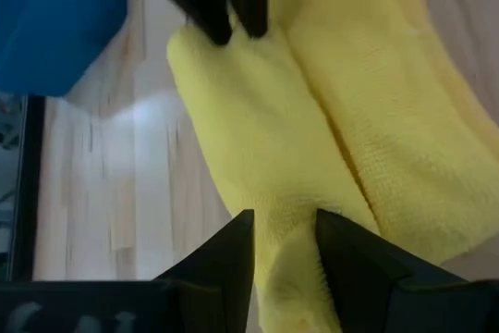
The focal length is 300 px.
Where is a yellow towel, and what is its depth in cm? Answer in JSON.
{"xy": [287, 264], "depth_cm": 10.0}
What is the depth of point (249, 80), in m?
0.131
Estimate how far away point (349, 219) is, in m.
0.100
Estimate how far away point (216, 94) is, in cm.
13.4
